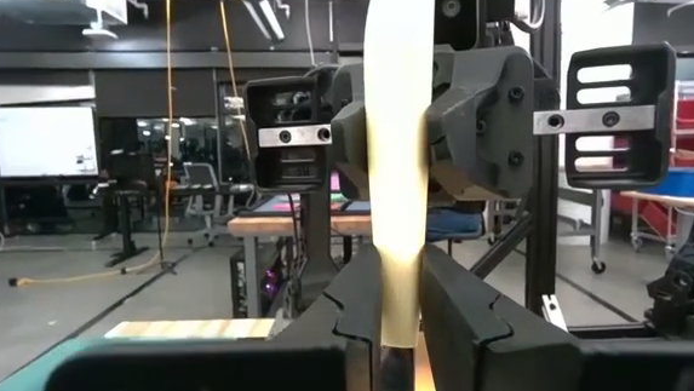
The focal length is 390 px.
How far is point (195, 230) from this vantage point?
14.745 feet

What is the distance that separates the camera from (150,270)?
11.907 feet

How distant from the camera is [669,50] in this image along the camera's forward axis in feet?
0.494

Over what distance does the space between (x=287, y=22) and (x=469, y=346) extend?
15.456 ft

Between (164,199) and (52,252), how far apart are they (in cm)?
159.5

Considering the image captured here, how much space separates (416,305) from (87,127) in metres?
4.626

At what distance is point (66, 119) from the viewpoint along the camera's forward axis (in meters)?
3.876

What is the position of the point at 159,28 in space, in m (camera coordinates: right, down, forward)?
(-1.962, -1.751, 4.156)

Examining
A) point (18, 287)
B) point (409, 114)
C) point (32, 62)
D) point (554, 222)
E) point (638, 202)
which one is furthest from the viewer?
point (32, 62)

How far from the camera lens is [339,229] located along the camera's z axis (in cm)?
186.9

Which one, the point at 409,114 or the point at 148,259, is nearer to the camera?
the point at 409,114

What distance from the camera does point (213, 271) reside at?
3590 millimetres

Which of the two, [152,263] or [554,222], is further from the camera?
[152,263]

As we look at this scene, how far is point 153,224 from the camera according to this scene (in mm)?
4409

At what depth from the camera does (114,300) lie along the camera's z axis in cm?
300.2

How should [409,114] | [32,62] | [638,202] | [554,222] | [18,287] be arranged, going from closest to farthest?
1. [409,114]
2. [554,222]
3. [18,287]
4. [638,202]
5. [32,62]

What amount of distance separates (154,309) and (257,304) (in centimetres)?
118.9

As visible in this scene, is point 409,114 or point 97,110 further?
point 97,110

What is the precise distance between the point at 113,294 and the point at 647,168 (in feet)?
12.015

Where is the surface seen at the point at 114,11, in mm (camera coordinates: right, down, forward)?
(-2308, -1831, 3957)

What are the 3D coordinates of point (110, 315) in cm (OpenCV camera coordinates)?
(-163.1, 83.0, 276.2)

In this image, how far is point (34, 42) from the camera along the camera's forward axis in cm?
404.0

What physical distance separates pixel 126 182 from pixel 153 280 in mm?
1041
